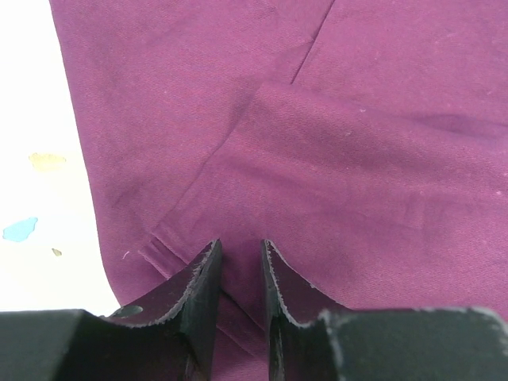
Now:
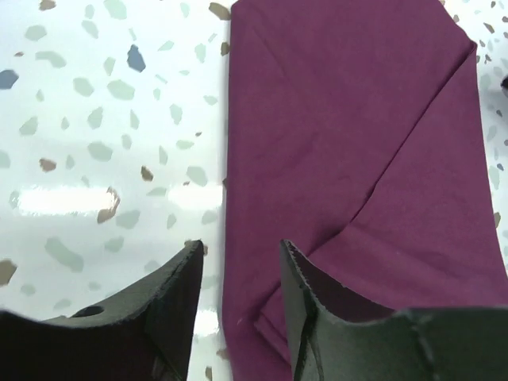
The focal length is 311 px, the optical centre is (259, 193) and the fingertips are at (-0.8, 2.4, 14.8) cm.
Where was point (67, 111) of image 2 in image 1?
out of view
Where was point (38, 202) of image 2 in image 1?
out of view
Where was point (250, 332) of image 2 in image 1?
[140, 265]
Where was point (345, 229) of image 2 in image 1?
[262, 88]
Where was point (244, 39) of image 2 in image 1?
out of view
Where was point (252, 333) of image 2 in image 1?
[142, 267]
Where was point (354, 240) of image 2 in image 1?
[281, 102]
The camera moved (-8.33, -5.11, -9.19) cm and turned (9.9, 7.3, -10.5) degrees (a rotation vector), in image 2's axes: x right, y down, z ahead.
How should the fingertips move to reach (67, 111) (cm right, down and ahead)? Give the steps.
Same point in image 1: out of view, so can't triangulate
Depth by eye: about 22.5 cm
Right of the camera: about -14.1 cm
Down from the camera: about -6.0 cm
Offset = (right, down, depth) - fingertips = (-14.1, -6.0, 22.5) - (-0.8, 2.4, 14.8) = (-13.3, -8.4, 7.7) cm
Between the fingers? no
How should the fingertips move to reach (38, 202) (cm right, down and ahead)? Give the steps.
Same point in image 1: out of view, so can't triangulate
Depth by eye: about 21.6 cm
Right of the camera: about -15.6 cm
Down from the camera: about 0.7 cm
Offset = (right, down, depth) - fingertips = (-15.6, 0.7, 21.6) - (-0.8, 2.4, 14.8) = (-14.8, -1.7, 6.8) cm
Between the fingers? no
